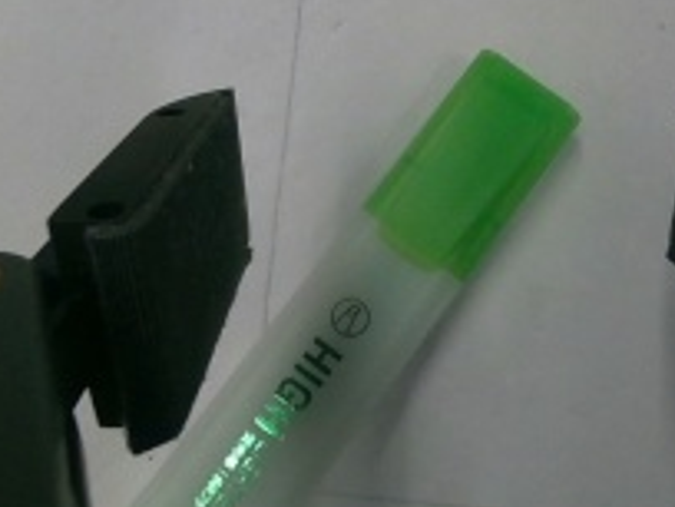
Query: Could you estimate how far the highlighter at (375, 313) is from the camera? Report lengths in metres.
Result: Approx. 0.132m
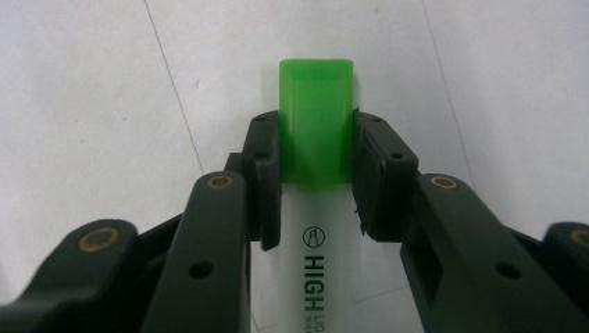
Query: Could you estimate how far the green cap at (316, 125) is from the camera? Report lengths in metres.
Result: Approx. 0.088m
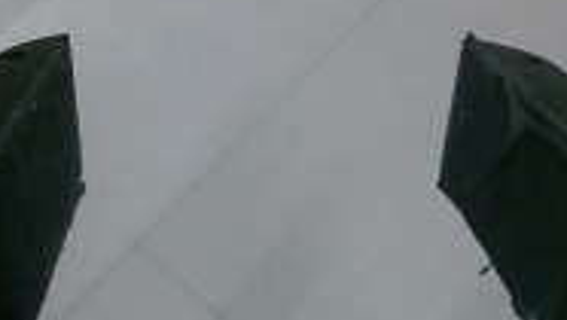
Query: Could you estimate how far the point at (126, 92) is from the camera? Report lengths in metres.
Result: Approx. 0.206m
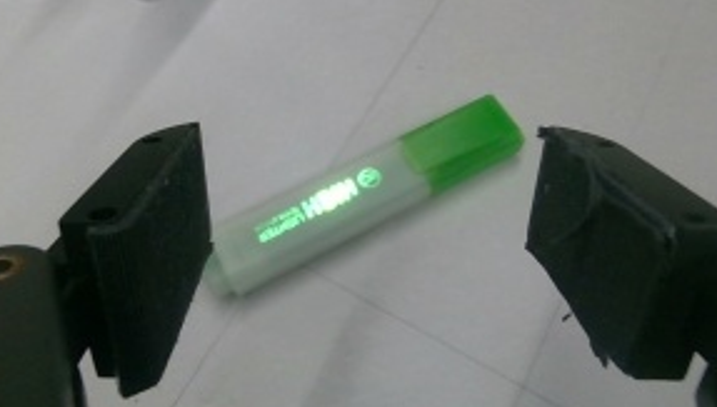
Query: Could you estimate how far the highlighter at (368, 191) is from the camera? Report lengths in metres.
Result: Approx. 0.186m
